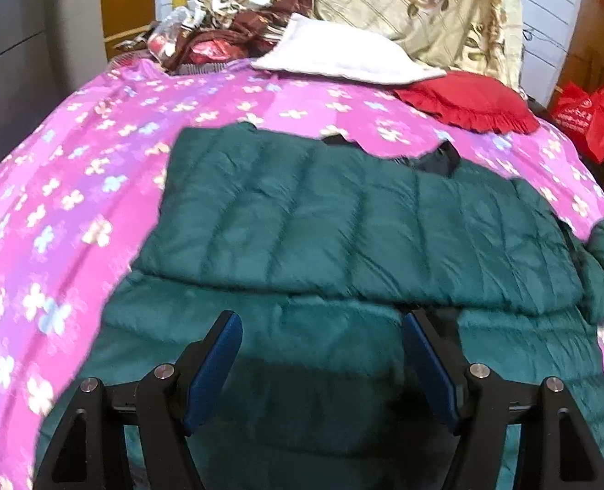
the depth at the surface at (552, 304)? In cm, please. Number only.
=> 17.4
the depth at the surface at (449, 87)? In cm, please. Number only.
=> 46.5
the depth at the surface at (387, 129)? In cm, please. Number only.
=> 41.2
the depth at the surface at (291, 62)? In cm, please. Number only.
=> 53.3
